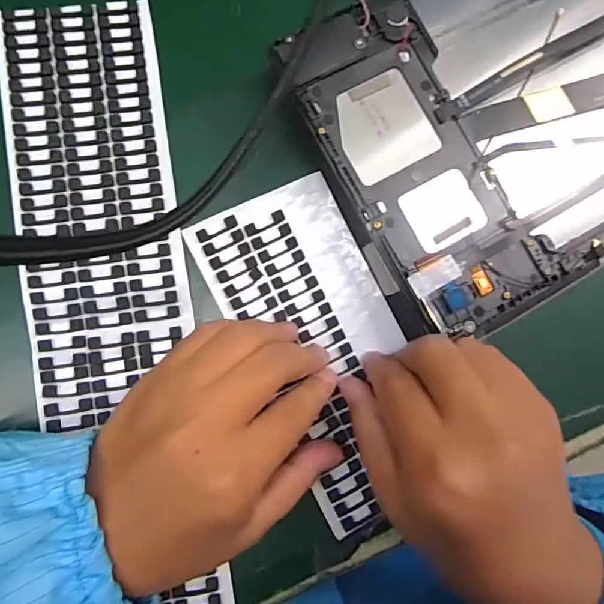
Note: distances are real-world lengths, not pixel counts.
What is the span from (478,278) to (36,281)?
0.191m

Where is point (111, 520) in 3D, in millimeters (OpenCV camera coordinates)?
(-63, 73, 157)

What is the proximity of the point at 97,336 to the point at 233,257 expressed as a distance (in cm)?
6.9

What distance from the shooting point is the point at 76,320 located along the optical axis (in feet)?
0.682

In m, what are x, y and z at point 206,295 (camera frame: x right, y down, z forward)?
(-0.043, -0.003, 0.216)

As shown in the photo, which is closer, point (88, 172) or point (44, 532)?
point (44, 532)

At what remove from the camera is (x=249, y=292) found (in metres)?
0.217

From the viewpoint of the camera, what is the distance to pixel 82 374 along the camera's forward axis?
0.206m

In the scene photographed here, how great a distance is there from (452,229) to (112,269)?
0.149 meters

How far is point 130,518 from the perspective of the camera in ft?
0.513

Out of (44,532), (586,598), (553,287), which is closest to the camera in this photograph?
(44,532)

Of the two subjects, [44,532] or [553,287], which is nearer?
[44,532]

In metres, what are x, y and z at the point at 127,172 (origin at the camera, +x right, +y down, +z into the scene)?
(-0.079, -0.059, 0.215)

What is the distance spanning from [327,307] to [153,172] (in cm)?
10.1

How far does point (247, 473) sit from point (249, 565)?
8.0cm

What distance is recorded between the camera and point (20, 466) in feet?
0.509

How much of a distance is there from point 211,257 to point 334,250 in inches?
2.28

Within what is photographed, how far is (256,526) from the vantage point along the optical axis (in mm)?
174

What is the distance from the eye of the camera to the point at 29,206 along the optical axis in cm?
21.0

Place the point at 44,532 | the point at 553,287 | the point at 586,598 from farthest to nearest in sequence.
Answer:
the point at 553,287 > the point at 586,598 > the point at 44,532

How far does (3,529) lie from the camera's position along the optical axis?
0.465 feet

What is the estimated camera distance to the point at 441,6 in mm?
214

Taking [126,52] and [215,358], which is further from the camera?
[126,52]
